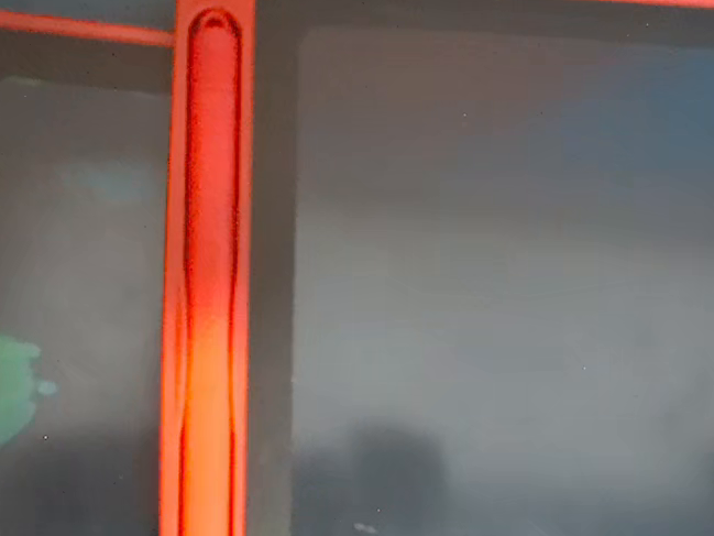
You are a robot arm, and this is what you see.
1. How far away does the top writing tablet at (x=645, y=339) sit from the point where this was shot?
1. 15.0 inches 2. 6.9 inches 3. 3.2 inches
2.
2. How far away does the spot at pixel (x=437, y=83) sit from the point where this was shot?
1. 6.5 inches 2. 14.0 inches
1.
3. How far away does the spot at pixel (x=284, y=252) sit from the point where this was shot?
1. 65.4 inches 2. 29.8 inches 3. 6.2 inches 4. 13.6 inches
3.
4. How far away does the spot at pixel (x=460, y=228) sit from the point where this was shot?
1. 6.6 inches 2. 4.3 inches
1.
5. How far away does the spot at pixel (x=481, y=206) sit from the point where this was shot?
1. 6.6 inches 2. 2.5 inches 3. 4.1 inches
1.
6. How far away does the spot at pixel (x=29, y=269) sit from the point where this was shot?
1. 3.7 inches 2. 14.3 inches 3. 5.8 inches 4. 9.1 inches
3.
